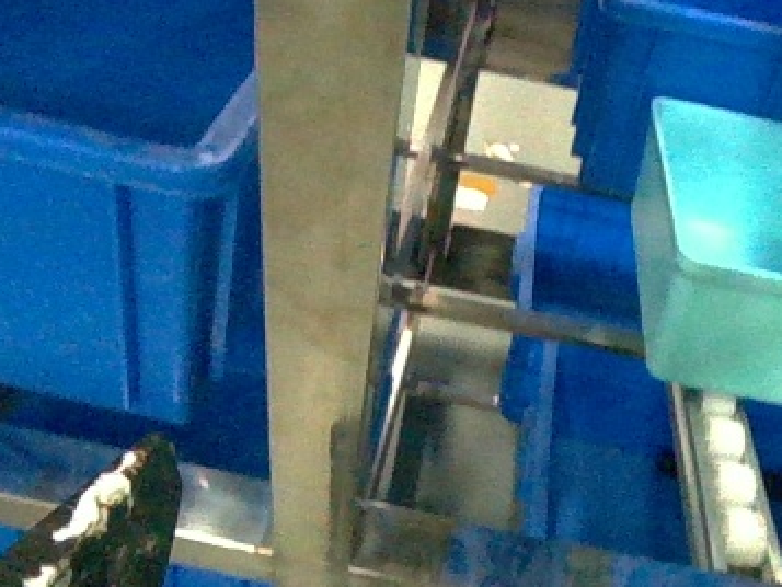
[request] State whether the shelf post at <323, 156> appears left or right of the gripper.
[reply] Left
[request] Quick check: fingertips to the shelf post at <323, 156>, along the approach axis, how far? (Unit: cm)
[reply] Approx. 14.6 centimeters
